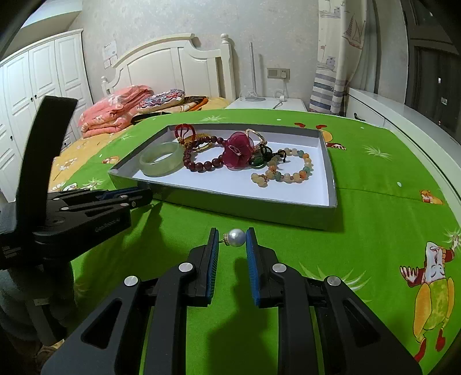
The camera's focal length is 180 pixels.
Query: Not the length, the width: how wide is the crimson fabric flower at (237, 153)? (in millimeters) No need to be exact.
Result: 38
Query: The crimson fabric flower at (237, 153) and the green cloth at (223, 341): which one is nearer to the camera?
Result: green cloth
